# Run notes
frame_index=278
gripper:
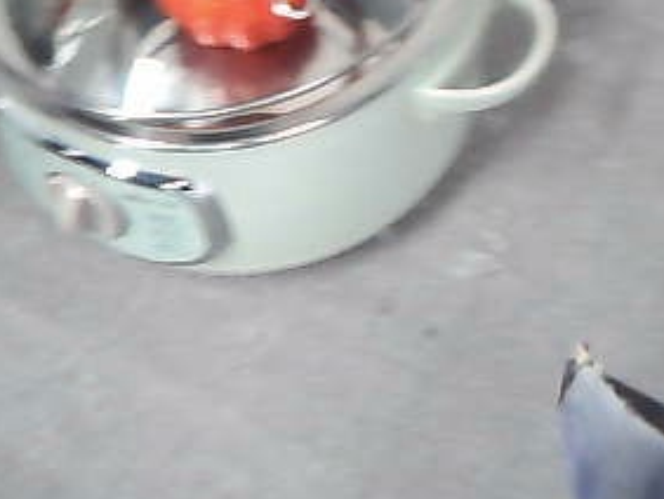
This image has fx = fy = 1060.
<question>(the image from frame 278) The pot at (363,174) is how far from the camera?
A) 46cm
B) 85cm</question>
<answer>A)</answer>
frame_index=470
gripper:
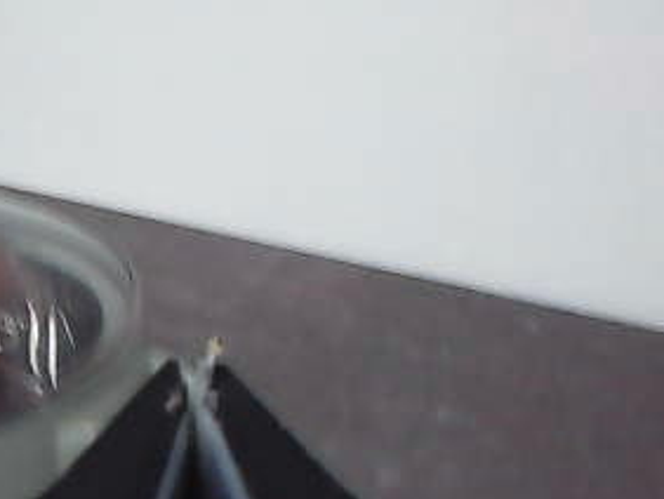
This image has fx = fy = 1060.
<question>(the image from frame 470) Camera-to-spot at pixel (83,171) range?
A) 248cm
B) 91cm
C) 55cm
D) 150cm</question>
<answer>B)</answer>
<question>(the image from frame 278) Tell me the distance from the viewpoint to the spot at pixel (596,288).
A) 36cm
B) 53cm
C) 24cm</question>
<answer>B)</answer>
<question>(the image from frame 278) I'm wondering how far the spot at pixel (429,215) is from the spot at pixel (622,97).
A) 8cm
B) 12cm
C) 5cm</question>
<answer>B)</answer>
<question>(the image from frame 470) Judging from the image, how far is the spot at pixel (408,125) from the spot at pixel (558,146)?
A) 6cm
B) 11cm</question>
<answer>B)</answer>
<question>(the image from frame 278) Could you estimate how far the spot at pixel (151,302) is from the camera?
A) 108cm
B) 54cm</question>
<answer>B)</answer>
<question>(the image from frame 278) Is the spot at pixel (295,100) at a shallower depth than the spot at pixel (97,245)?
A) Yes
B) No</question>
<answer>A)</answer>
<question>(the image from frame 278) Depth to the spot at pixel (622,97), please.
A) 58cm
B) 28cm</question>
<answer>A)</answer>
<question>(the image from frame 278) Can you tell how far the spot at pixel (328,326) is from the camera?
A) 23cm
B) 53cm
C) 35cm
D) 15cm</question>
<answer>B)</answer>
